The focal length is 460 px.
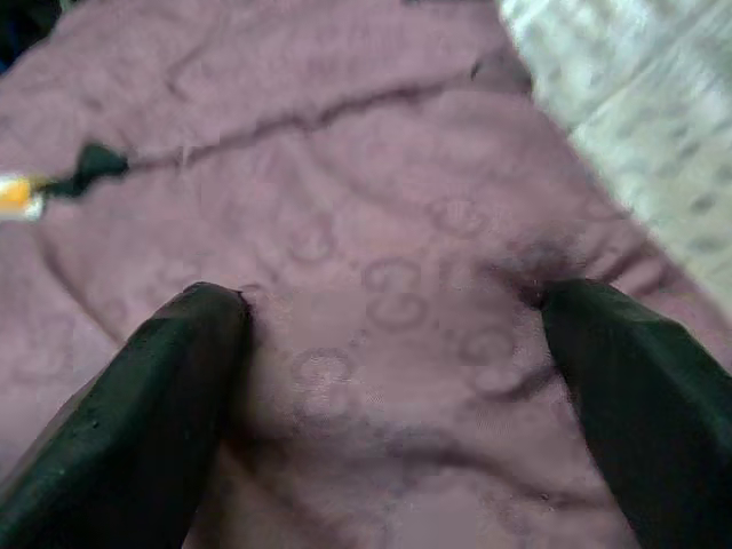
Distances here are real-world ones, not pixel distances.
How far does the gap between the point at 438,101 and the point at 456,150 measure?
3.1 cm

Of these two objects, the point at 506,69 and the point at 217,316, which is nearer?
the point at 217,316

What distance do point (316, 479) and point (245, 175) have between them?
0.09 meters

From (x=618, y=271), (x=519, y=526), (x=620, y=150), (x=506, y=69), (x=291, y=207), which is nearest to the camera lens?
(x=519, y=526)

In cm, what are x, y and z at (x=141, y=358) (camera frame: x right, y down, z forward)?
(-3.2, 1.3, 6.7)

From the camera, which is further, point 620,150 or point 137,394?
point 620,150

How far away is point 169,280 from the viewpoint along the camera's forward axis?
122 mm

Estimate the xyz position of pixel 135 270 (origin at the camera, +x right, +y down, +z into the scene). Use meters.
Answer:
(-0.063, 0.000, 0.127)

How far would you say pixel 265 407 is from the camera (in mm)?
93

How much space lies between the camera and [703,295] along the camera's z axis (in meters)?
0.10

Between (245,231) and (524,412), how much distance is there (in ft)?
0.27

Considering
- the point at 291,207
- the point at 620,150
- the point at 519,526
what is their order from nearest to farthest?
1. the point at 519,526
2. the point at 291,207
3. the point at 620,150

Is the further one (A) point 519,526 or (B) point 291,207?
(B) point 291,207

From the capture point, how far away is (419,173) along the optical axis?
121 mm

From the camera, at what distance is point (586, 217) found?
105 mm

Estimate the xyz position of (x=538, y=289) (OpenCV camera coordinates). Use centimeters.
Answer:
(3.7, 0.4, 10.0)

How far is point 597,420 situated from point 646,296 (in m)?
0.04

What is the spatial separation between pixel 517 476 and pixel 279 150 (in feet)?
0.36

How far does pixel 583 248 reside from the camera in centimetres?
10.1

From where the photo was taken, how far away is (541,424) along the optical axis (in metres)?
0.09

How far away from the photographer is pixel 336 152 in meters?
0.14

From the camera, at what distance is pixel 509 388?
9.1 centimetres

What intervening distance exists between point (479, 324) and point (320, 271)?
38mm
